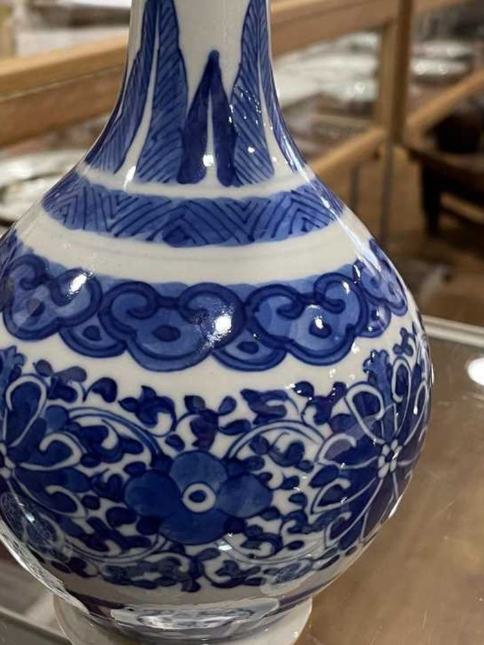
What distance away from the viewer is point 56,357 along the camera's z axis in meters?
0.35

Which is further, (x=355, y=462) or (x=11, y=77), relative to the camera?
(x=11, y=77)

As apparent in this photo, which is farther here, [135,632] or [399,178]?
[399,178]

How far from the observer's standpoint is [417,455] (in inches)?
17.2

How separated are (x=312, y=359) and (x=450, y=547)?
329 millimetres

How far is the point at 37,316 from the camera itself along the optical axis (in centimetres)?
36

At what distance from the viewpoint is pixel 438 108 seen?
7.17 ft

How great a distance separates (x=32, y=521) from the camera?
383 millimetres

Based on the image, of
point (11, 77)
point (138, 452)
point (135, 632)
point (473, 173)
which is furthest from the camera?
point (473, 173)

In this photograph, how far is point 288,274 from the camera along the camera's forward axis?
365mm

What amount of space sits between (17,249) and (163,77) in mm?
88

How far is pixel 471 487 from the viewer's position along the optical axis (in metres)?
0.69

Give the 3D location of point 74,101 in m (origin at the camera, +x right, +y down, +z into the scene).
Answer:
(-0.18, -0.24, 1.06)

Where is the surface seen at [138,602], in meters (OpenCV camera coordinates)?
(-0.04, 0.11, 0.40)

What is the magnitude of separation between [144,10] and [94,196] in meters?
0.07

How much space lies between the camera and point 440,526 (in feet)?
2.17

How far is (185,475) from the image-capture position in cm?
35

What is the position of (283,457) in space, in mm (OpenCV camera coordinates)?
(14, 47, 355)

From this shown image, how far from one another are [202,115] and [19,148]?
1.24 m

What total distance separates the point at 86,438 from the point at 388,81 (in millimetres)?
1674

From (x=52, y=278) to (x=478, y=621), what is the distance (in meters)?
0.35

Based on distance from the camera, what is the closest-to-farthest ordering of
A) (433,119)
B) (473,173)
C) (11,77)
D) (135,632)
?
(135,632), (11,77), (433,119), (473,173)
